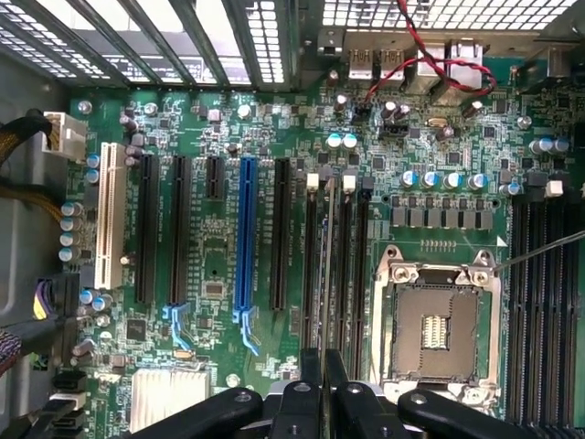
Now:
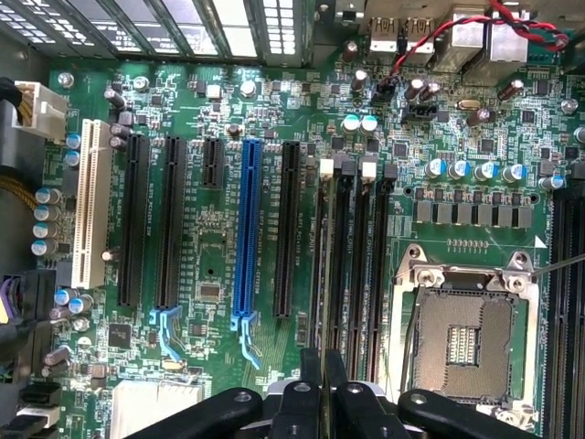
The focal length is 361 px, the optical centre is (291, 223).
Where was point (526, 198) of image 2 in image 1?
[488, 202]
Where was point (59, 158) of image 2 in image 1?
[81, 176]
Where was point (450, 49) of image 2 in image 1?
[416, 77]
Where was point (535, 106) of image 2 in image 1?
[495, 122]
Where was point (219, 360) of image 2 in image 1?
[224, 349]
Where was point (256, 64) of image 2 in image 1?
[250, 89]
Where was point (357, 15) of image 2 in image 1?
[337, 49]
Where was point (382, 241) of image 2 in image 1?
[363, 243]
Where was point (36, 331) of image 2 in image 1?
[65, 326]
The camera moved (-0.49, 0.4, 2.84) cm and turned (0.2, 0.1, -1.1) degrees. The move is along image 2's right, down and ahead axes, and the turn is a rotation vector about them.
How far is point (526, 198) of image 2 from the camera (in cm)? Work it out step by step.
Same point in image 1: (488, 202)
Lens distortion: small
With the camera's turn undone = (488, 202) rotated by (-0.2, -0.1, 1.1) degrees = (488, 207)
Parallax in x = 488 - 526 = -38 px
Pixels from centre = 488 - 291 = 197 px
Depth = (focal length * move right - pixels from centre * move ahead) / parallax = (361 * (-0.49) - 197 * 2.84) / (-38) = (-176.89 - 559.48) / (-38) = -736.37 / (-38) = 19.4 cm
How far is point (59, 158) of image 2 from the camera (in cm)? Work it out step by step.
Same point in image 1: (81, 176)
Lens distortion: small
With the camera's turn undone = (81, 176) rotated by (-0.2, -0.1, 1.1) degrees = (81, 173)
Parallax in x = 81 - 59 = 22 px
Pixels from centre = 81 - 291 = -210 px
Depth = (focal length * move right - pixels from centre * move ahead) / parallax = (361 * (-0.49) - (-210) * 2.84) / 22 = (-176.89 - (-596.4)) / 22 = 419.51 / 22 = 19.1 cm
